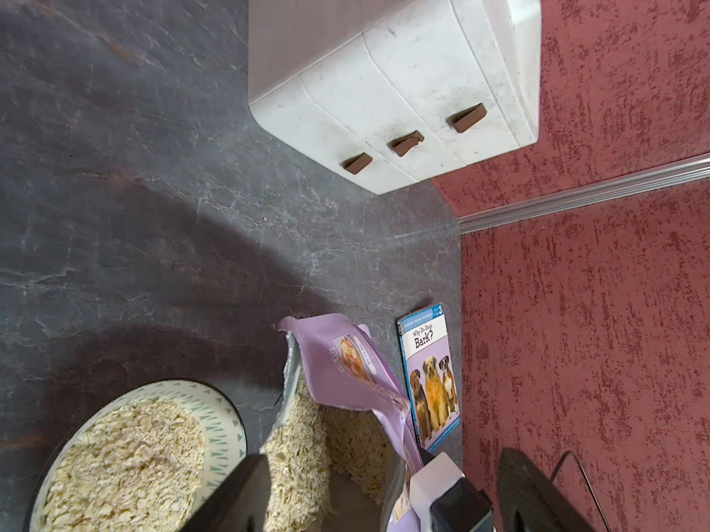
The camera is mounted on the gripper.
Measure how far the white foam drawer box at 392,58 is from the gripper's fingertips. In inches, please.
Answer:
12.0 in.
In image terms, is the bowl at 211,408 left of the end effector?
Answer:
Yes.
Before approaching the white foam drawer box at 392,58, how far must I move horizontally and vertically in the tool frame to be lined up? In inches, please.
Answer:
0.3 in to the right, then 4.3 in up.
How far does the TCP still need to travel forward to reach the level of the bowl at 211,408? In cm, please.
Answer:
11.7 cm.
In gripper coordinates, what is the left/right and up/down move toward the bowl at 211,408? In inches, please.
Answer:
4.8 in to the left, then 4.1 in down.
